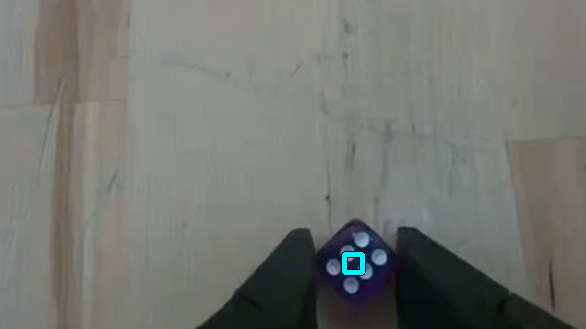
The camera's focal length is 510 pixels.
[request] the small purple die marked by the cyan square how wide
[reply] The real-world width of the small purple die marked by the cyan square is close to 1.4 cm.
